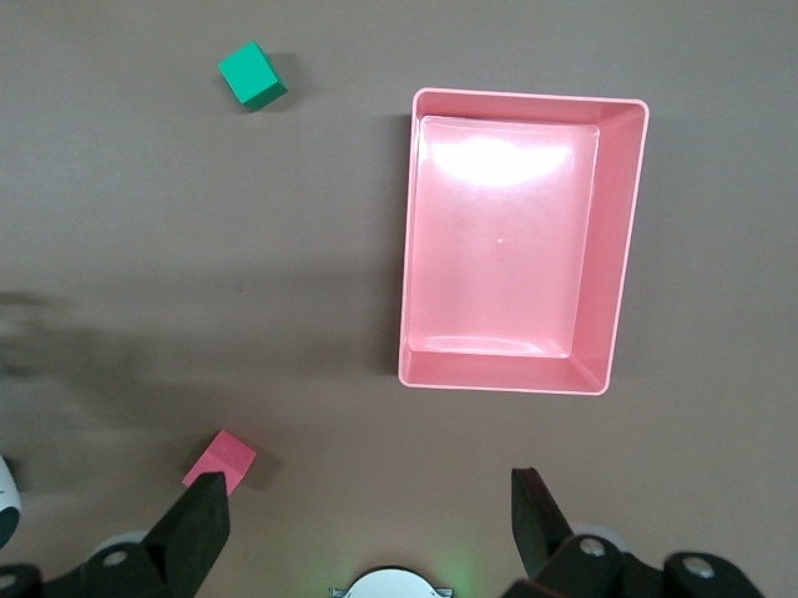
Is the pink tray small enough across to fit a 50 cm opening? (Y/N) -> Y.
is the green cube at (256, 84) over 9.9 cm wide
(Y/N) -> N.
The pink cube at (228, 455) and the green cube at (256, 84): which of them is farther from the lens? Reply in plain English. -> Of the pink cube at (228, 455) and the green cube at (256, 84), the one farther from the camera is the pink cube.
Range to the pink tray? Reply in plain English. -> The depth at the pink tray is 60.1 cm.
